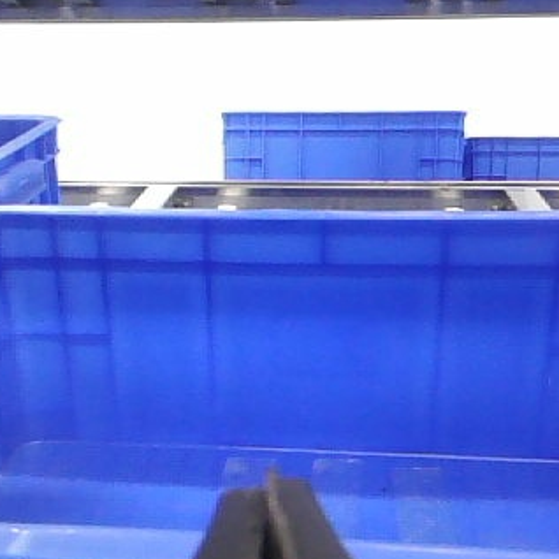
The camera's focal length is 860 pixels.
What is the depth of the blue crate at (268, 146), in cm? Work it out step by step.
Real size ≈ 41.8 cm
Edges: (225, 145), (463, 145)
Apparent size = 463 − 225 = 238 px
Depth = focal length × real size / apparent size = 860 × 41.8 / 238 = 151.0 cm
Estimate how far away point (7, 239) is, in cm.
52.5
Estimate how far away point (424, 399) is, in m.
0.531
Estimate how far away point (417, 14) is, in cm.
207.6
